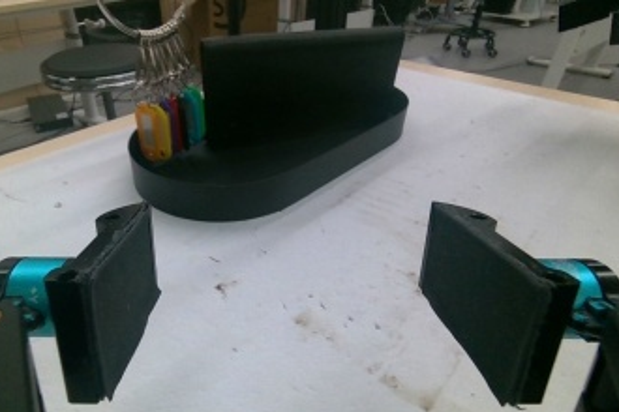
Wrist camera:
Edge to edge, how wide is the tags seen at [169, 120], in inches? about 2.1 in
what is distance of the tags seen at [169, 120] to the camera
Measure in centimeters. about 31.9 cm
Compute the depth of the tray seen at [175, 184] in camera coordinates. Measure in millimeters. about 276 mm
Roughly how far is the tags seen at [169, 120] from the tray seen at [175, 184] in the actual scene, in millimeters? about 71 mm
